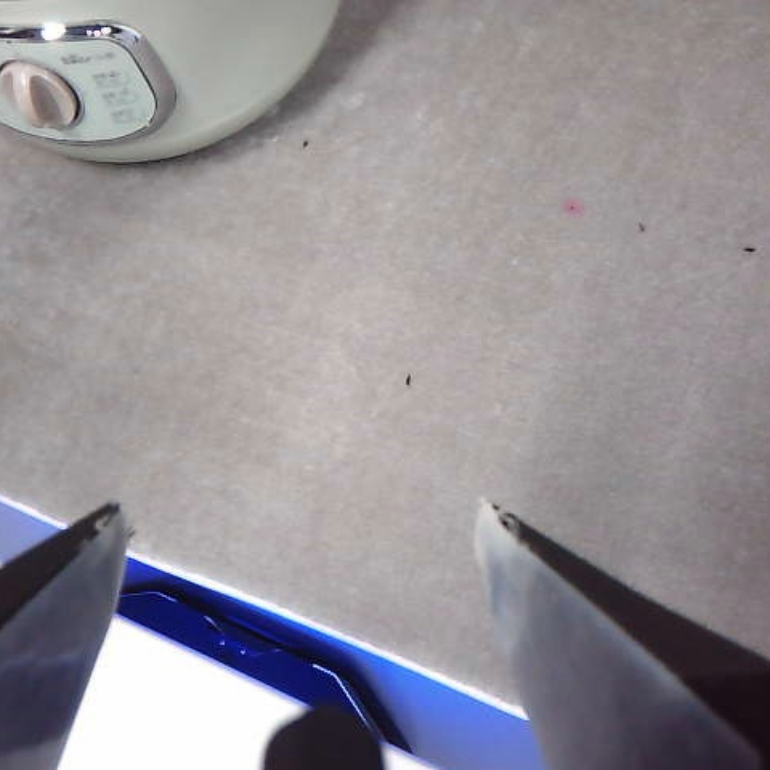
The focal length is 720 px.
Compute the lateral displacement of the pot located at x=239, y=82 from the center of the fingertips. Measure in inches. Roughly 1.5 in left for the pot located at x=239, y=82.
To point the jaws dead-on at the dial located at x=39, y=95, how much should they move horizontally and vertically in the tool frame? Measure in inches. The sideways and vertical offset from the gripper's axis to the dial located at x=39, y=95 is 5.2 in left and 2.9 in up.
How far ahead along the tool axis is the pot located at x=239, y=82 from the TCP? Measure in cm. Around 29.9 cm to go.
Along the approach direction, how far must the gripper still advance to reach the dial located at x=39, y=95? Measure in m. Roughly 0.260 m ahead of the tips.
